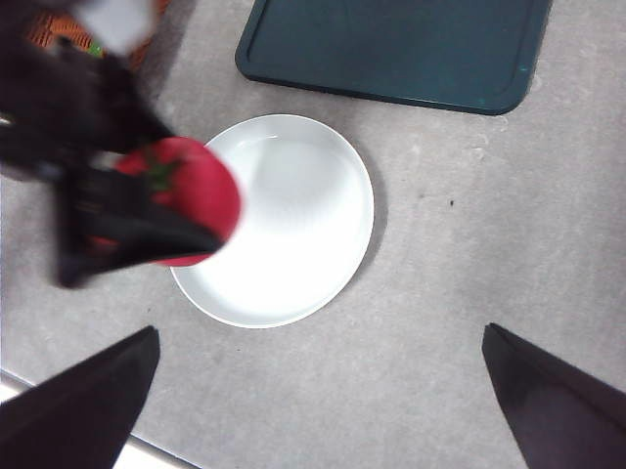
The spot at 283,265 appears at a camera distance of 365mm.
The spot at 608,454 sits 76mm from the camera.
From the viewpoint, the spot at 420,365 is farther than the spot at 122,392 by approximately 216mm.
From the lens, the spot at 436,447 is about 304mm away.
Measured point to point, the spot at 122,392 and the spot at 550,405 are 95mm apart.
